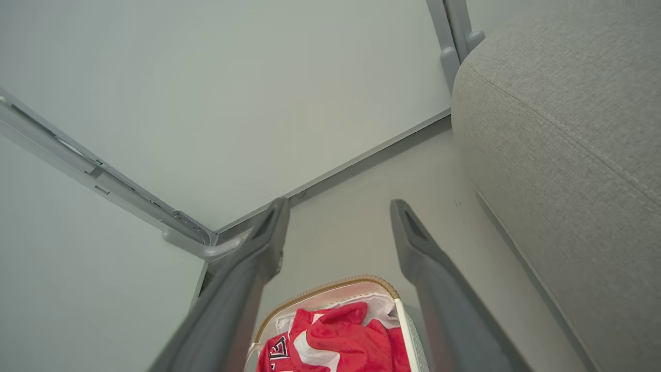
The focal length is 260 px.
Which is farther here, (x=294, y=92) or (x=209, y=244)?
(x=209, y=244)

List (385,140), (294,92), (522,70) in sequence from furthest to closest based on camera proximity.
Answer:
(385,140) → (294,92) → (522,70)

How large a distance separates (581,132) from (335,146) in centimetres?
58.6

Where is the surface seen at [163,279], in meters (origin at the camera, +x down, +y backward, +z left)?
(0.269, -0.711, 0.474)

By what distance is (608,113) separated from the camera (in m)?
0.189

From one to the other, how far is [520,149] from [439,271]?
0.256 meters

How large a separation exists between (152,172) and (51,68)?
33.2 cm

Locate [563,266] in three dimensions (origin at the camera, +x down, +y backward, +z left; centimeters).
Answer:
(7.9, -23.7, -22.5)

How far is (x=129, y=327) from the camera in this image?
0.591m

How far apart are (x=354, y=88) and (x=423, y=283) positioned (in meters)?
0.631

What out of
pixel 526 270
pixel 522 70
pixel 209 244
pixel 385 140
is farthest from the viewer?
pixel 209 244

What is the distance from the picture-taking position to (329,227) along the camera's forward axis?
0.763 m

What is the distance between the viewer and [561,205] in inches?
8.52

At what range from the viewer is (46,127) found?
2.010ft

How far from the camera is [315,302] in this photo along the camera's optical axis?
0.479 m

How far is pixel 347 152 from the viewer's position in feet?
2.525

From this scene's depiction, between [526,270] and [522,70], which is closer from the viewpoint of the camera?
[522,70]

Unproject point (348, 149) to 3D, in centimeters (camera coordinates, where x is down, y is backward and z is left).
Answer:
(-10.6, -76.2, -5.6)

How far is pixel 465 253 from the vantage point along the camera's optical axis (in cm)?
50.9

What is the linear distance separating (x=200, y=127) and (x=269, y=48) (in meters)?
0.287

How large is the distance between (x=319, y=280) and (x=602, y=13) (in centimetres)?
66.8

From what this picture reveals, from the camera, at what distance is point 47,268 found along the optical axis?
506 millimetres

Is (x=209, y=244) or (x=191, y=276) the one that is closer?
(x=191, y=276)
